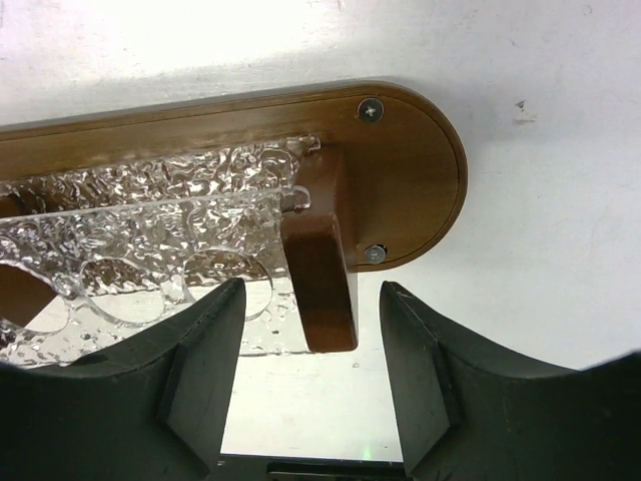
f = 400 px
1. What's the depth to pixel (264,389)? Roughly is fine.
It's roughly 32 cm from the lens.
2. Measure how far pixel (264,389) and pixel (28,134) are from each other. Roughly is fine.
About 24 cm apart.
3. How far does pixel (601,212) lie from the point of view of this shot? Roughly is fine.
Close to 22 cm.
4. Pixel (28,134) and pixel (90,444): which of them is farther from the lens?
The more distant is pixel (28,134).
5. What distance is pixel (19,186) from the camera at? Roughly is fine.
That's 20 cm.
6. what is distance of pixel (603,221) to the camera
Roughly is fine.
Its depth is about 22 cm.
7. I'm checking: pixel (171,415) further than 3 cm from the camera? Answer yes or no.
yes
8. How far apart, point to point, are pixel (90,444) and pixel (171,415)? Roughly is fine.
My estimate is 2 cm.
